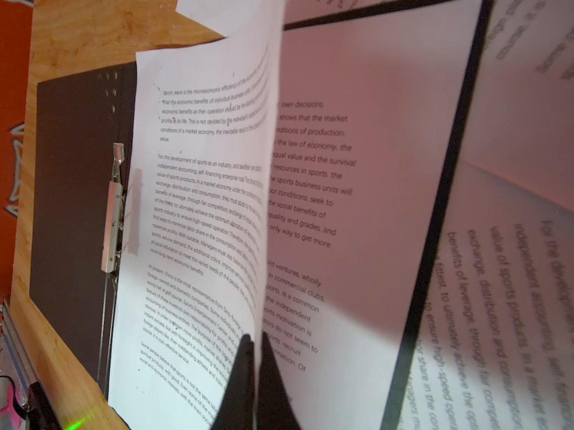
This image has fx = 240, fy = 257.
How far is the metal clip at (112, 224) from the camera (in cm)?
18.7
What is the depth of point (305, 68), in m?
0.127
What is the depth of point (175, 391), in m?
0.188
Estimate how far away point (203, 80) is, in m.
0.168
